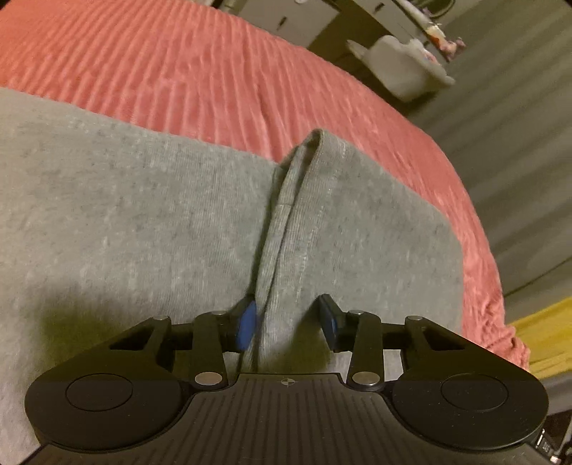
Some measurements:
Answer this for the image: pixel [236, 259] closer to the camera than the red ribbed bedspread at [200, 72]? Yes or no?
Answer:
Yes
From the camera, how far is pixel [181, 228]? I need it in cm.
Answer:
It's roughly 12.6 cm from the lens.
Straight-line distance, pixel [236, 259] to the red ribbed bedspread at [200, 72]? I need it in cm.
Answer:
roughly 18.8 cm
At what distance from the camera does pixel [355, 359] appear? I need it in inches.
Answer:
It's about 2.7 in away.
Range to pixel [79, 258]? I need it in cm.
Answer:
9.4 cm.
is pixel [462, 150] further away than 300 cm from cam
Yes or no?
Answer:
No
